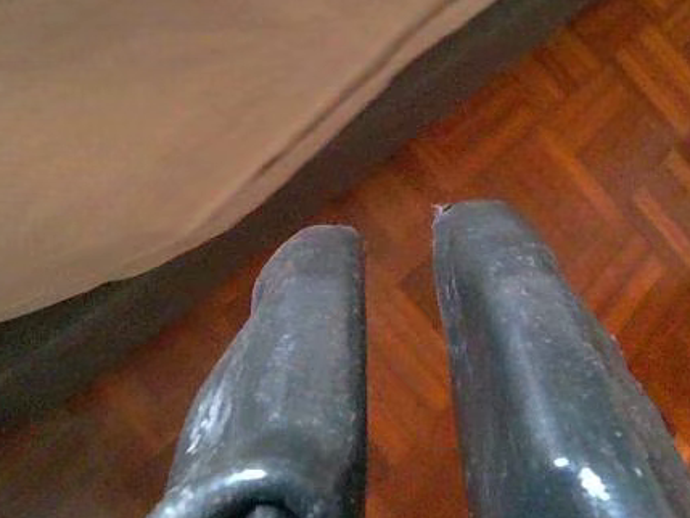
### For this image, determine the depth of the parquet floor located at [685, 153]. (Unit: cm) Roughly is fine.
Approx. 86 cm

### How far is pixel [632, 160] from where the picture was taken (cm)? Roughly is fine.
Approx. 84 cm

### Figure out whether pixel [518, 219] or pixel [52, 105] is nearer the camera.
Pixel [518, 219]

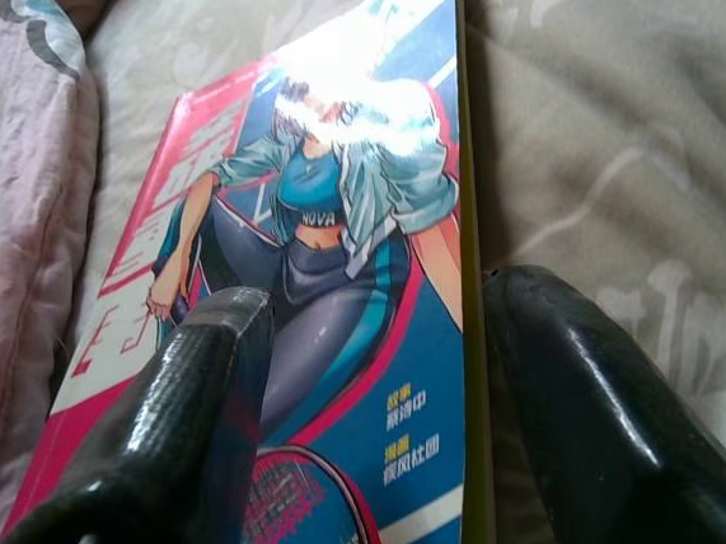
### For this image, determine the depth of the book located at [343, 263]. (Unit: cm) Roughly is fine.
Approx. 14 cm

### How far is pixel [580, 8] from where the picture was taken (cm)? Roughly is fine.
Approx. 14 cm

### Figure out whether pixel [71, 159] or pixel [10, 29] is nearer the camera.
Pixel [71, 159]

